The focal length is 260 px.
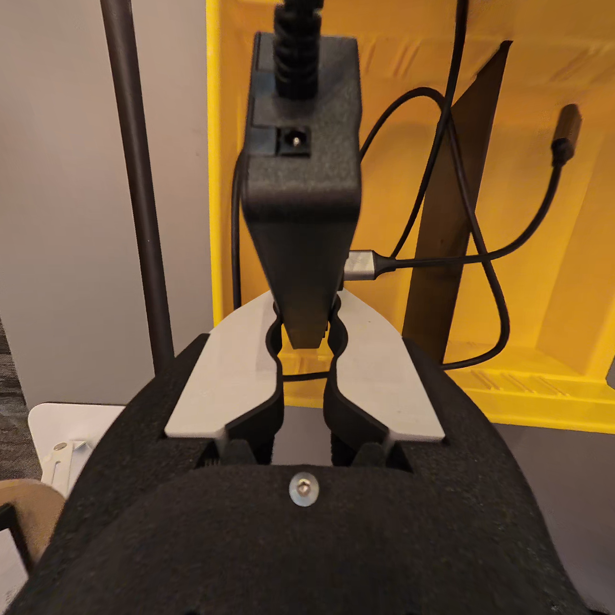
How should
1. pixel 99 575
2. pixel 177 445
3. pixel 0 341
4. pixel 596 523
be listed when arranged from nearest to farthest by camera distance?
pixel 99 575 < pixel 177 445 < pixel 596 523 < pixel 0 341

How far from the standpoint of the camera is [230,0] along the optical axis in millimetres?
117

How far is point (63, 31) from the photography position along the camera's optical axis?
0.659 feet

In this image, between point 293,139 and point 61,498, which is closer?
point 293,139

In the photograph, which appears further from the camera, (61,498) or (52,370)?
(52,370)

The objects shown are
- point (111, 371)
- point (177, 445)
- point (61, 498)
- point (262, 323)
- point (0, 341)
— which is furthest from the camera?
point (0, 341)

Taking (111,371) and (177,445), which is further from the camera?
(111,371)

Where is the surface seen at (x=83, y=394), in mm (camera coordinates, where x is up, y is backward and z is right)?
(-97, -287, -250)

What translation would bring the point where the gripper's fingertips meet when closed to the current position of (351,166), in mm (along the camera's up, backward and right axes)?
(16, 99, 9)

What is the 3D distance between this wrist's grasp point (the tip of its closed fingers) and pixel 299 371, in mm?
73

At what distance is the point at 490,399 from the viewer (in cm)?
17.4

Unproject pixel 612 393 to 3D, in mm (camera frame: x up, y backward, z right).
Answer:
(-63, -190, 224)

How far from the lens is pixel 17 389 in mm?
1143

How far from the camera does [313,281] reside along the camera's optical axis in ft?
0.231

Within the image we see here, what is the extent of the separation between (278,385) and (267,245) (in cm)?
4.1

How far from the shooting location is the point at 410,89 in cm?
16.9

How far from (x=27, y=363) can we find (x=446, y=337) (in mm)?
412

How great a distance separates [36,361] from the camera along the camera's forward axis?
279mm

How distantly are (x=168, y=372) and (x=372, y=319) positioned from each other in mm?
74

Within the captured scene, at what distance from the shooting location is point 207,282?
25.0 centimetres

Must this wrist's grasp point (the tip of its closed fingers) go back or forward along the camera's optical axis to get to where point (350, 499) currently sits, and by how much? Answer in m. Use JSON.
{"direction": "back", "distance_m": 0.096}

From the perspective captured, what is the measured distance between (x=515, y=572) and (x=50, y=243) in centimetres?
35.9

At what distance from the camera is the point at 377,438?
0.209 ft

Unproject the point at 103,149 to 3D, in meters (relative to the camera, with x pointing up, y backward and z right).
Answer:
(0.136, -0.222, -0.175)

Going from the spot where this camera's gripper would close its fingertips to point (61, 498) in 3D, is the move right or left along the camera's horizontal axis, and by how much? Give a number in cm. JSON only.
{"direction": "left", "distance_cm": 15.3}

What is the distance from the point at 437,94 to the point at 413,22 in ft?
0.163
